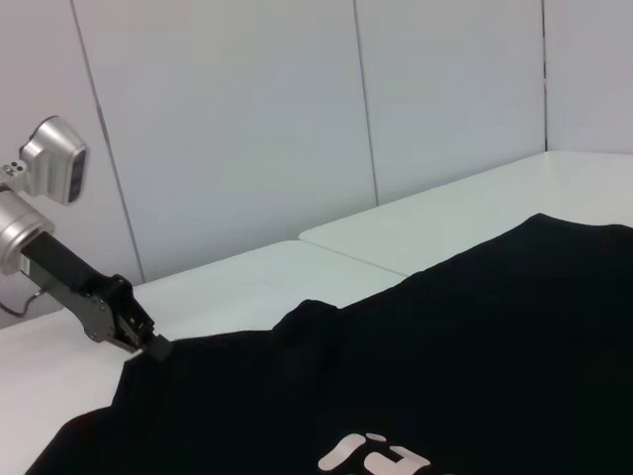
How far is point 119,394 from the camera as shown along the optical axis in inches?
19.12

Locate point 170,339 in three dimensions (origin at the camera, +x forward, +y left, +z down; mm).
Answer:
(592, 149, 99)

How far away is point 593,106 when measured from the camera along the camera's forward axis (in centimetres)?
107.5

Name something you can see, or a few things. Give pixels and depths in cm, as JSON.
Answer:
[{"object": "shirt", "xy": [445, 347], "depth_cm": 49.7}]

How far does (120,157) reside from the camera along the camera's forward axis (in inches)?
30.65

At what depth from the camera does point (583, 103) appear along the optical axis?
1.090 meters

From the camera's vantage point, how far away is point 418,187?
3.416 ft

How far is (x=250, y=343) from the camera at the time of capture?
53.9 cm

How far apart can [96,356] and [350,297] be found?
257 millimetres

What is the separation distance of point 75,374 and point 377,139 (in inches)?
23.65

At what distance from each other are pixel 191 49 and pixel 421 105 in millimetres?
401

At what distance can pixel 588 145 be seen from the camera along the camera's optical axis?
1.113 meters

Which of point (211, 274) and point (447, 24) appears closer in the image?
point (211, 274)

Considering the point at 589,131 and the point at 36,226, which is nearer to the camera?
the point at 36,226

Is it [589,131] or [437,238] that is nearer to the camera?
[437,238]

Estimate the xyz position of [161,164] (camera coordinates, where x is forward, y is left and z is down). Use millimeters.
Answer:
(806, 215, -100)

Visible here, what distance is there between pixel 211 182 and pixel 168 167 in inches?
2.49

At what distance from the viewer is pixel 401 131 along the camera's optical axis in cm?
99.7
